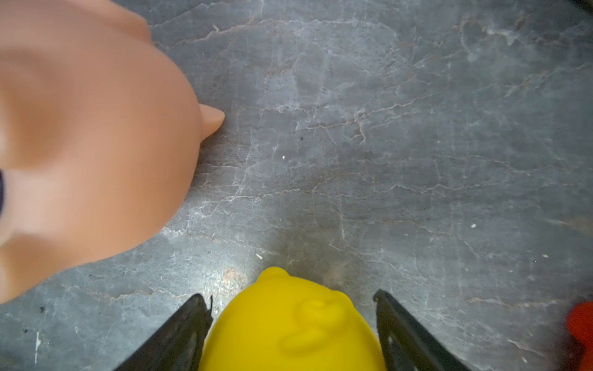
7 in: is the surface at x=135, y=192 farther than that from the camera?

No

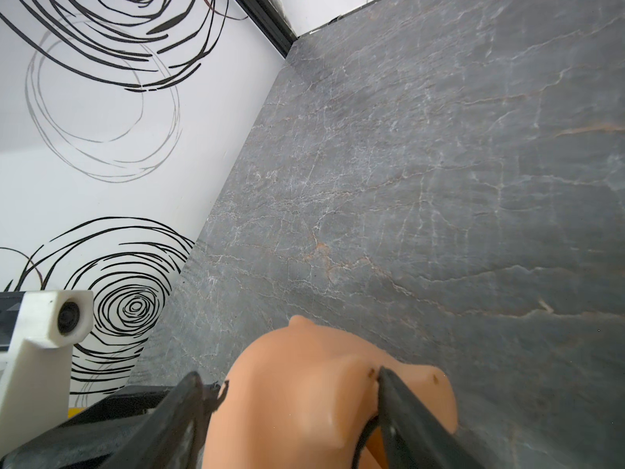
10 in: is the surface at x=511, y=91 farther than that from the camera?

No

